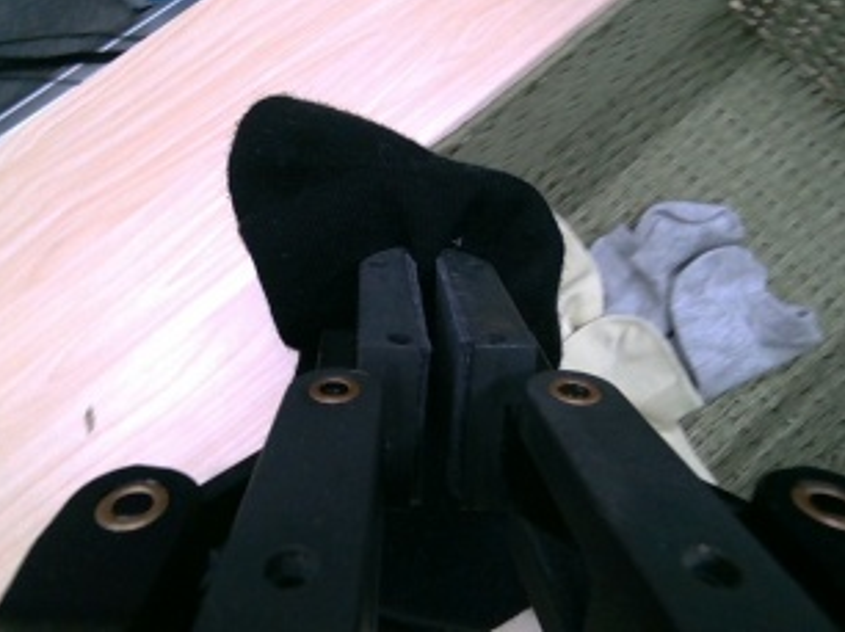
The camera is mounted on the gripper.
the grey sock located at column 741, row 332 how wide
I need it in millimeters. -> roughly 64 mm
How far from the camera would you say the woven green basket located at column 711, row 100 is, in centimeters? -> roughly 41.2 cm
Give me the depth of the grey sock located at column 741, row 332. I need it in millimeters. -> roughly 343 mm
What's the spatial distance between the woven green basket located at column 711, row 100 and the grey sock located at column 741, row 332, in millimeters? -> roughly 173 mm
